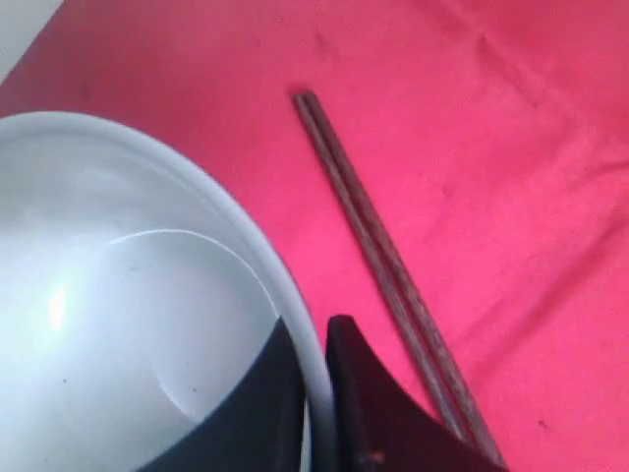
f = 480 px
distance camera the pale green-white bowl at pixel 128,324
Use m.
approx. 0.135 metres

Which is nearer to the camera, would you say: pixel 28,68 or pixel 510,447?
pixel 510,447

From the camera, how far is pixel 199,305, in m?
approx. 0.133 metres

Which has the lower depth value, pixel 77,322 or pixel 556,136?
pixel 77,322

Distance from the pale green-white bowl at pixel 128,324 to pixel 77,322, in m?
approx. 0.014 metres

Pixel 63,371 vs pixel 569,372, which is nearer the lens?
pixel 63,371

